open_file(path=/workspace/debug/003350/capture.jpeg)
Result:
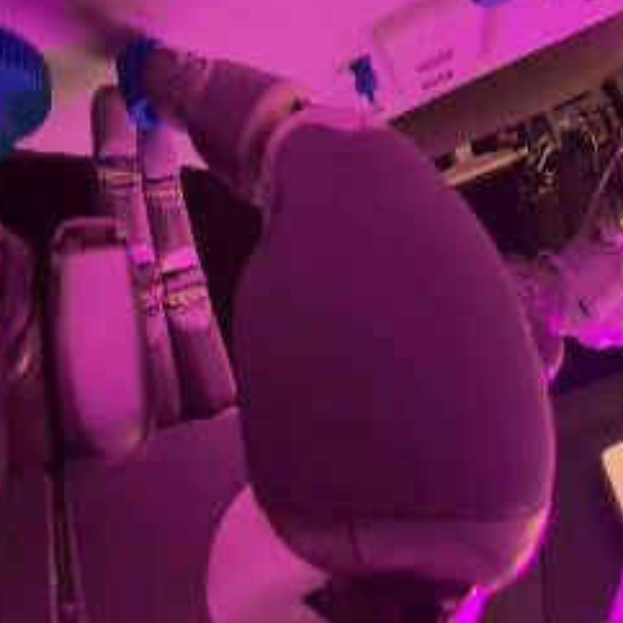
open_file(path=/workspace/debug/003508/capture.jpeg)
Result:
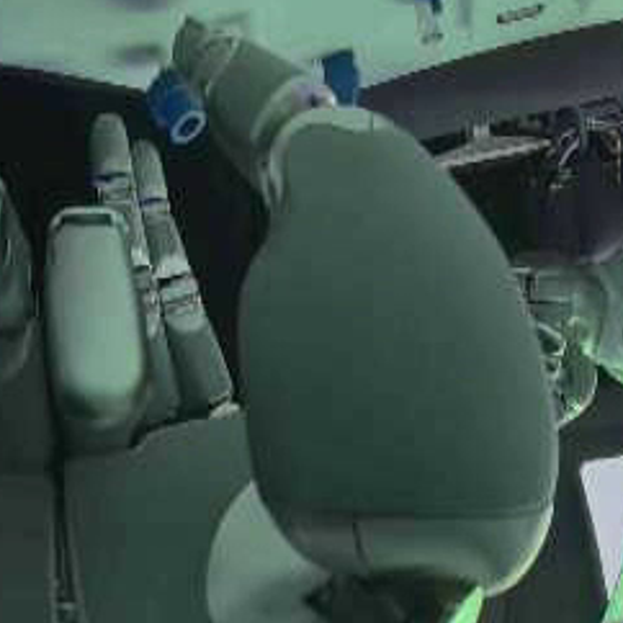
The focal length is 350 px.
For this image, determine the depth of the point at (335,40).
14.9 cm
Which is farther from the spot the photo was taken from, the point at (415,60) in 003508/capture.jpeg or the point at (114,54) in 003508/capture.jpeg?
the point at (415,60) in 003508/capture.jpeg
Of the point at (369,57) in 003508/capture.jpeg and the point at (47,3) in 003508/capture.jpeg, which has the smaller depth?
the point at (47,3) in 003508/capture.jpeg
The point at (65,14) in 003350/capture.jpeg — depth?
6.4 cm
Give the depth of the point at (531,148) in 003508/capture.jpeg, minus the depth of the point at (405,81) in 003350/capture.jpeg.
106.7 cm
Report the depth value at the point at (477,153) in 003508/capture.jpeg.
138.8 cm
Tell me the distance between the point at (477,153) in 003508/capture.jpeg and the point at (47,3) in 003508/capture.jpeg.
162.4 cm
